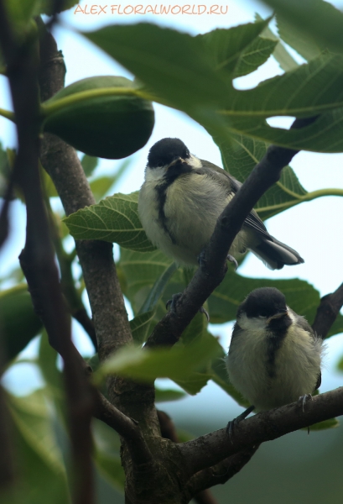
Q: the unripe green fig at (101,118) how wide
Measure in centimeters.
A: The width across the unripe green fig at (101,118) works out to 4.0 cm.
